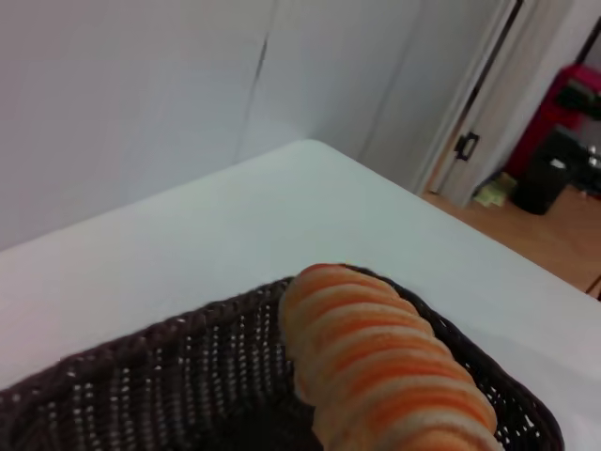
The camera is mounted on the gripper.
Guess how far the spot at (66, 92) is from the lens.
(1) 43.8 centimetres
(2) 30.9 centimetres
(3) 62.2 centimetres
1
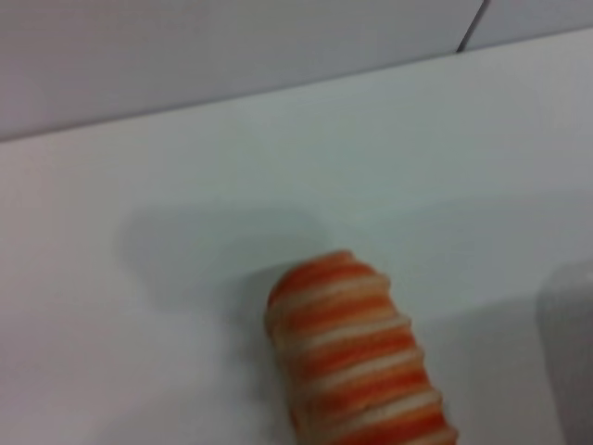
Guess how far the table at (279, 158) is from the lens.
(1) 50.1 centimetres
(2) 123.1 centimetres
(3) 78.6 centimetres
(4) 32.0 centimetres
4
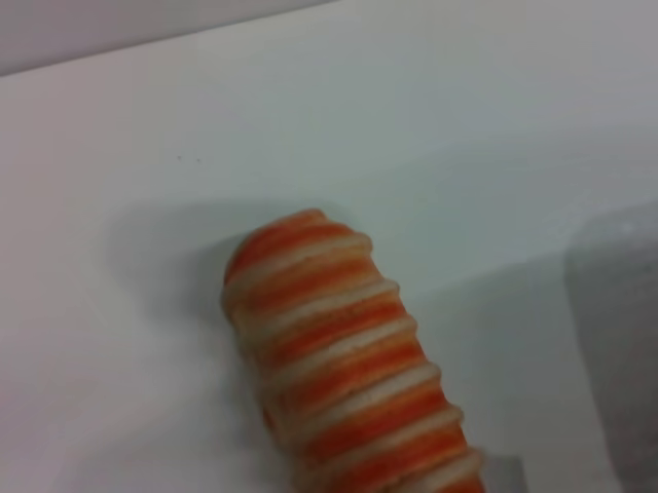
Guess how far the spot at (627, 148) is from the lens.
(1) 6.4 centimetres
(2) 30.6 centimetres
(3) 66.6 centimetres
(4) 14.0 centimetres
2
